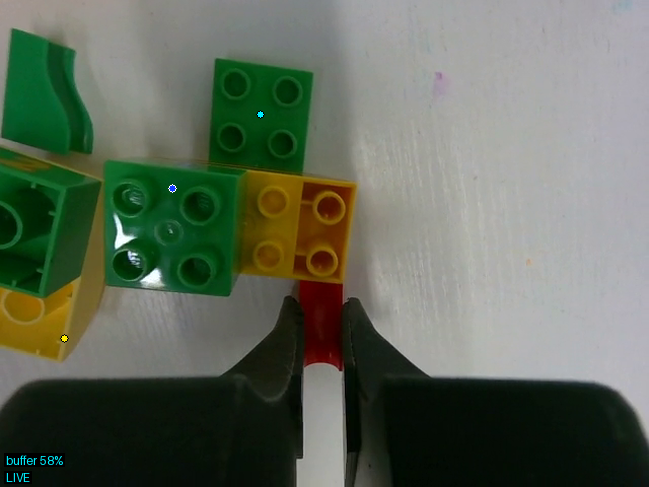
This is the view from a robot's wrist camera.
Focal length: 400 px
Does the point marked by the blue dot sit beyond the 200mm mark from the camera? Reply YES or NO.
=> NO
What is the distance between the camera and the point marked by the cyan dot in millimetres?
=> 126mm
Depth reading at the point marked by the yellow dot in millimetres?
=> 127mm
